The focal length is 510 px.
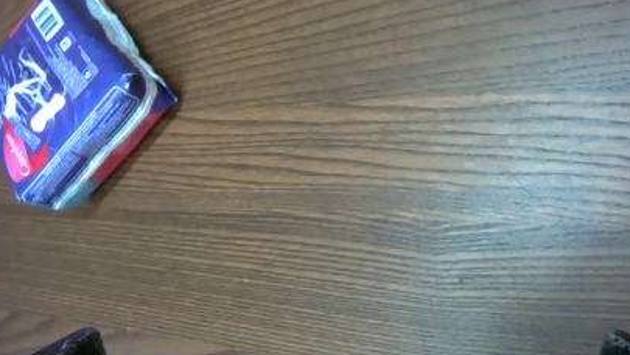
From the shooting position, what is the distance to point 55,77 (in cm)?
36.0

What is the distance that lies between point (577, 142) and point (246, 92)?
0.706 feet

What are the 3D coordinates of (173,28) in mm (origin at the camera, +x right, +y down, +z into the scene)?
(-108, -114, 393)

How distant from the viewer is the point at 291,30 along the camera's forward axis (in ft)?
1.130

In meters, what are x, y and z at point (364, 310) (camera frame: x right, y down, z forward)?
(0.031, 0.080, 0.304)

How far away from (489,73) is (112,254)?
0.306m

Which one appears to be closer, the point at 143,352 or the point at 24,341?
the point at 143,352

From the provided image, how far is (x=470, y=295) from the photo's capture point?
10.87 inches

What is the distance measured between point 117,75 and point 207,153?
7.9 cm

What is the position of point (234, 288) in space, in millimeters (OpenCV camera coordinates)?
(-54, 75, 347)

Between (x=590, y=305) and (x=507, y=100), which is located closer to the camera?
(x=590, y=305)

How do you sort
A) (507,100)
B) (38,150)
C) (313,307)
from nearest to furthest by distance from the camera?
(507,100) → (313,307) → (38,150)

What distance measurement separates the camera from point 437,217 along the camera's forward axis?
28.8cm

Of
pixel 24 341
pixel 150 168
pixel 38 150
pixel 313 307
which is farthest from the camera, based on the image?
pixel 24 341

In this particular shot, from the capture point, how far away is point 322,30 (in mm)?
334

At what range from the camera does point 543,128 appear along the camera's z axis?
266 mm

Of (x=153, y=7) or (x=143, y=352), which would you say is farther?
(x=153, y=7)

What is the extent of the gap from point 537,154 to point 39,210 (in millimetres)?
398

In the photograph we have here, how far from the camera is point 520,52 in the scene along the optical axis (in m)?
0.275

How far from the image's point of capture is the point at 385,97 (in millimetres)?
309

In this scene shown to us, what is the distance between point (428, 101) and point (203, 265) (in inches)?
7.54

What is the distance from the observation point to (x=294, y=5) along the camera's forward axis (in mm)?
345
